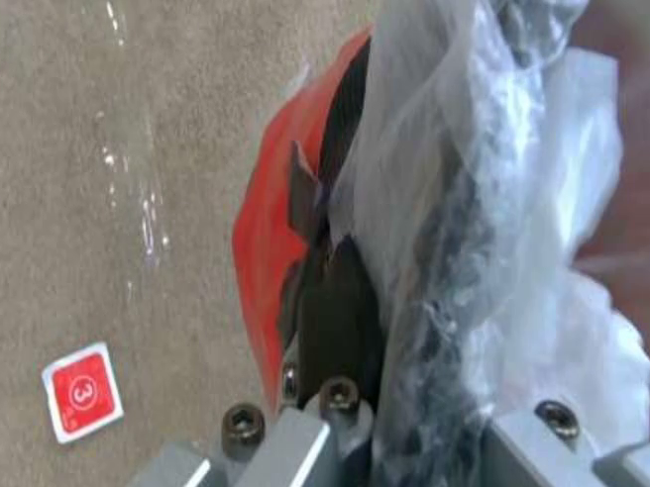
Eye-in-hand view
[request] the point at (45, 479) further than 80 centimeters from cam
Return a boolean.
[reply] False
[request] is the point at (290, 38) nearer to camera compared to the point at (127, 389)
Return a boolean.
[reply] False
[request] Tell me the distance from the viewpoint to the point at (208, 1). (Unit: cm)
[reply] Around 46.8 centimeters
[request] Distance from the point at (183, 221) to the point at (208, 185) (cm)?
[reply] Around 3.4 centimeters
